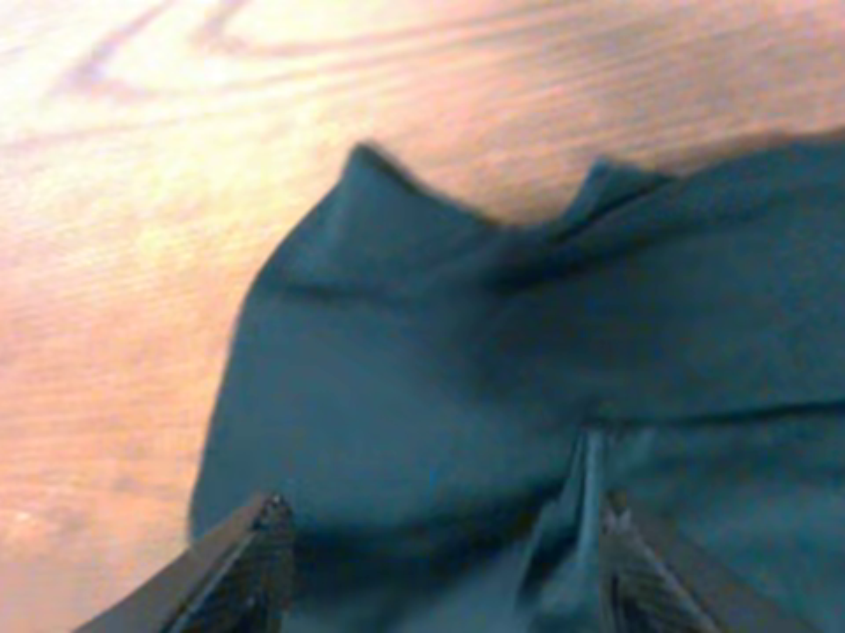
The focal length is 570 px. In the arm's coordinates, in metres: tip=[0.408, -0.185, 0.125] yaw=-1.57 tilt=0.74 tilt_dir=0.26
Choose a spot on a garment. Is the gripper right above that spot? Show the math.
Garment: pixel (705, 345)
Going straight down, the gripper lands at: (507, 489)
Offset right in the picture ≈ 0.074 m
Offset up in the picture ≈ 0.052 m
Picture right, in the arm's axes = (cos(yaw), sin(yaw)) = (cos(-1.57), sin(-1.57)) = (0.001, -1.000)
Picture up, in the arm's axes = (-sin(yaw), cos(yaw)) = (1.000, 0.001)
Move = offset right × picture right + offset up × picture up = 0.074 × (0.001, -1.000) + 0.052 × (1.000, 0.001) = (0.052, -0.074) m
New position = tip + move = (0.408, -0.185) + (0.052, -0.074) = (0.460, -0.259) m
Distance to move = √(0.052² + (-0.074)²) = 0.090 m
Lined up (within 0.02 m)? 0.090 ≥ 0.02, so no
